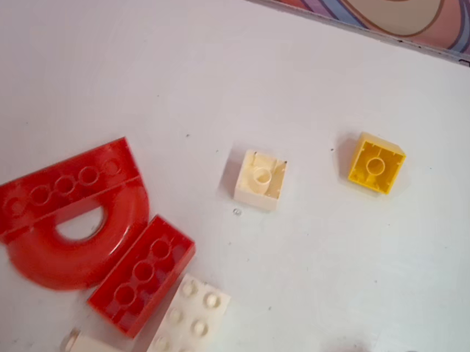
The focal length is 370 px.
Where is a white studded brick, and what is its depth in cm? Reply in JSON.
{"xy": [184, 347], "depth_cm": 21.1}
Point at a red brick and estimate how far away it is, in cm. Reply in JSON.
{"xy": [140, 273], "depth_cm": 23.0}
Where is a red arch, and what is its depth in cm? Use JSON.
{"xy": [66, 257], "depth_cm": 23.5}
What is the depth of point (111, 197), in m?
0.25
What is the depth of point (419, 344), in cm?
24.1
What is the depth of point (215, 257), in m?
0.26
